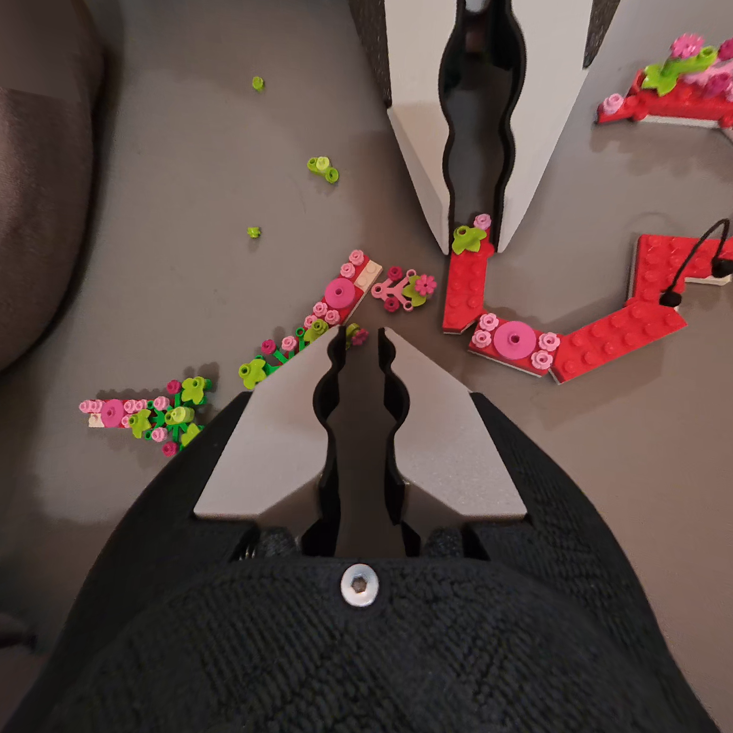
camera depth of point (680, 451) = 0.13 m
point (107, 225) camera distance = 0.22 m
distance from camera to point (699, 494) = 0.13 m
